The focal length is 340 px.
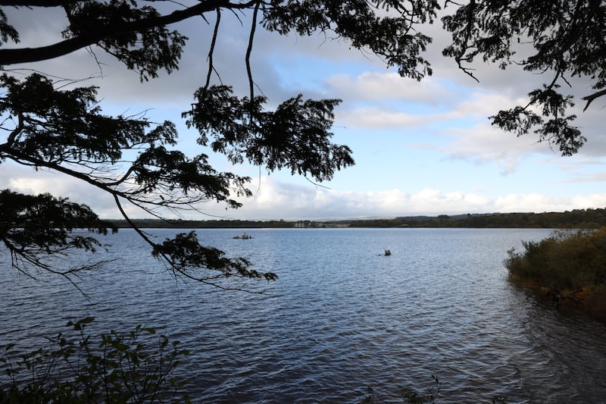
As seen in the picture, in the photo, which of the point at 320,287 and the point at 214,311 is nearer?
the point at 214,311

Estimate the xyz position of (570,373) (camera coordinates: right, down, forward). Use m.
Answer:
(12.46, 7.97, 15.64)

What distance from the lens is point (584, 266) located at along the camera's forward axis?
28562 millimetres

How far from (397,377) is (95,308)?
938 inches

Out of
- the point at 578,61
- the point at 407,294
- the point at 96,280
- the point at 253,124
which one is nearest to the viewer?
the point at 253,124

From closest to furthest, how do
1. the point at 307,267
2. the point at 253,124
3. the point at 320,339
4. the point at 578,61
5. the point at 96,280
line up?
the point at 253,124
the point at 578,61
the point at 320,339
the point at 96,280
the point at 307,267

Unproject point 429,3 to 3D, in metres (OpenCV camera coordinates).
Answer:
(3.62, -5.70, 9.66)

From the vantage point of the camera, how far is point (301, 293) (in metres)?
34.5

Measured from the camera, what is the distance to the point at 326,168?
9.03 metres

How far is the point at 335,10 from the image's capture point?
9438 millimetres

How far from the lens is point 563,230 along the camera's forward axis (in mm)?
33906

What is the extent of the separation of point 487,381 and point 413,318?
10.3 metres

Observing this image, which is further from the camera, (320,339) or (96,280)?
(96,280)

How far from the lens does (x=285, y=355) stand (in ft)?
59.1

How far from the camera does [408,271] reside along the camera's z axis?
51250mm

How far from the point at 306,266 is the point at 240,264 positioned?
167 feet

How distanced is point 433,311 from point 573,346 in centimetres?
932

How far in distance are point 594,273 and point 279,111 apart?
3251cm

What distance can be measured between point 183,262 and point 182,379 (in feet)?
30.1

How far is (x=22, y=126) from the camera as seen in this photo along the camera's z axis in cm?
842

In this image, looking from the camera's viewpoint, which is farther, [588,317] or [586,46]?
[588,317]

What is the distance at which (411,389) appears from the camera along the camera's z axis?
1412 centimetres

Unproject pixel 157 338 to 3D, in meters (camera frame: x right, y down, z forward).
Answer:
(-8.63, 8.11, 19.98)
